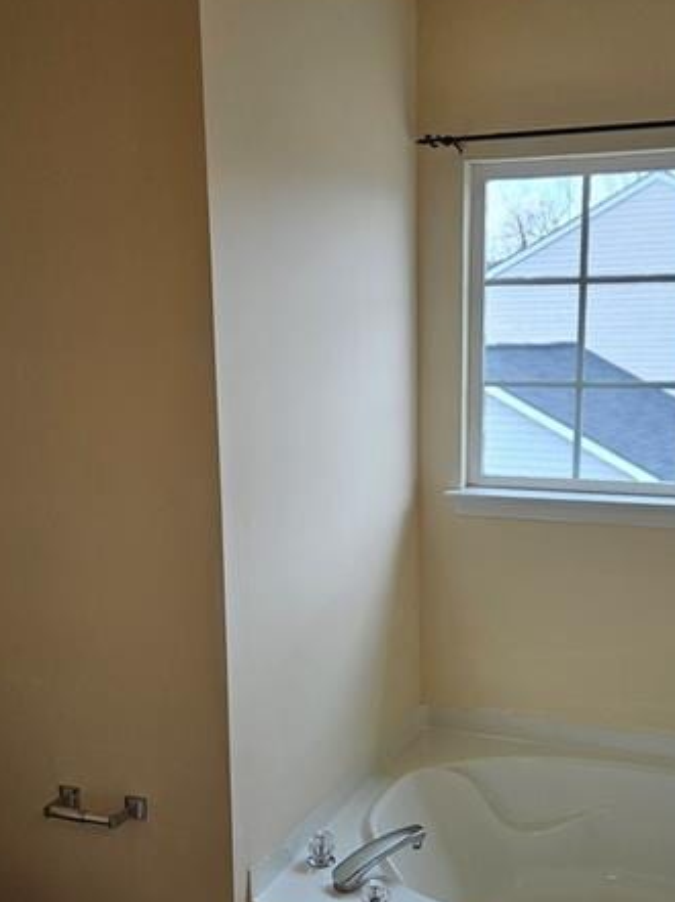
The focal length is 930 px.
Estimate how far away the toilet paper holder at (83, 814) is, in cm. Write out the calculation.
Endpoints: (44, 804), (147, 820)
Actual span ≈ 21.2 cm
Span in pixels = √((147 - 44)² + (820 - 804)²) = 104 px
Depth = focal length × actual span / span in pixels = 930 × 21.2 / 104 = 189.6 cm
